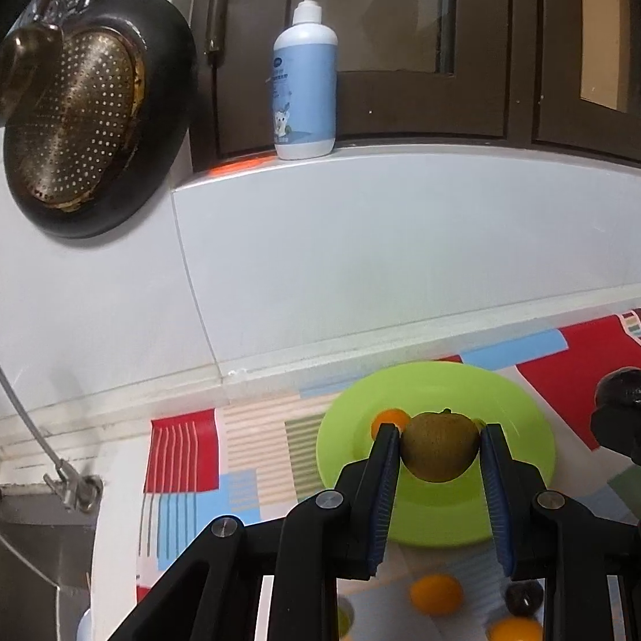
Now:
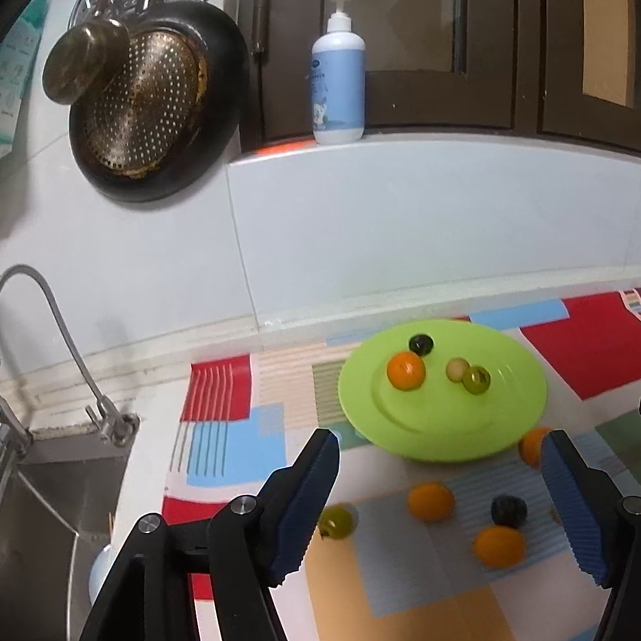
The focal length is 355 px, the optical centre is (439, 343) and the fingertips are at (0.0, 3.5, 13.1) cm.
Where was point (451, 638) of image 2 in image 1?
out of view
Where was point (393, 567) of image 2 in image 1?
out of view
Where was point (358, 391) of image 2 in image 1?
[339, 453]
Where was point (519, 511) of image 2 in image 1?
[535, 597]
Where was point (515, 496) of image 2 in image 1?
[531, 581]
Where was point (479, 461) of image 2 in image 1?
[487, 541]
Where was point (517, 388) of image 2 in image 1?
[520, 442]
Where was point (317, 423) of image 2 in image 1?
[295, 496]
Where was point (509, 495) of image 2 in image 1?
[524, 581]
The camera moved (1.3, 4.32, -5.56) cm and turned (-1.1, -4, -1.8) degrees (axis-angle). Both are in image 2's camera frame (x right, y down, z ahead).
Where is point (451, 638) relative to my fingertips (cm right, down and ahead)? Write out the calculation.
Same point in image 1: out of view, so can't triangulate
Estimated depth ≈ 17.7 cm
Right of the camera ≈ 0.8 cm
Down from the camera ≈ 19.8 cm
From the fingertips = (right, down, depth) − fingertips = (0.8, 19.8, 17.7) − (0.0, 3.5, 13.1) = (0.8, 16.3, 4.6) cm
Between the fingers? no
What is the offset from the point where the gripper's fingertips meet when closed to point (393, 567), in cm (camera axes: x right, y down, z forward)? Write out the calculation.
Same point in image 1: out of view, so can't triangulate
Estimated depth ≈ 22.3 cm
Right of the camera ≈ -3.4 cm
Down from the camera ≈ 16.6 cm
From the fingertips = (right, down, depth) − fingertips = (-3.4, 16.6, 22.3) − (0.0, 3.5, 13.1) = (-3.4, 13.1, 9.2) cm
Between the fingers? no
